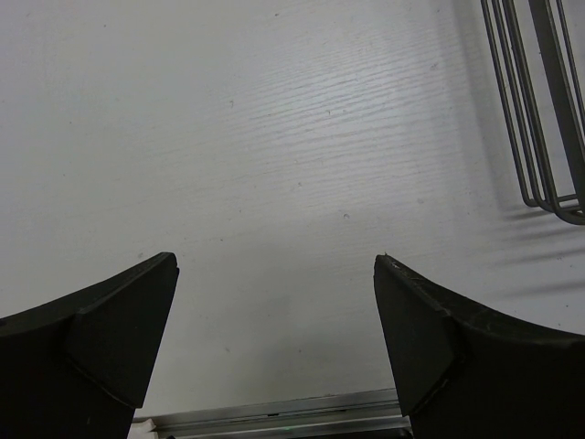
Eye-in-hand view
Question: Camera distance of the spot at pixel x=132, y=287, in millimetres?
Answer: About 110 millimetres

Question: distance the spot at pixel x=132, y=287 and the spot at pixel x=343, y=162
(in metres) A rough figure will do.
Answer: About 0.19 metres

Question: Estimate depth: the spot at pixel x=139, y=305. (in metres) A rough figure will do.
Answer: About 0.11 metres

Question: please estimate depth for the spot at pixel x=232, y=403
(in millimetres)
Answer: About 286 millimetres

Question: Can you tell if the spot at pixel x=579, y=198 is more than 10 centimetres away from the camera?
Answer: Yep

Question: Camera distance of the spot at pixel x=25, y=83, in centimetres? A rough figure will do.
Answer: About 31 centimetres

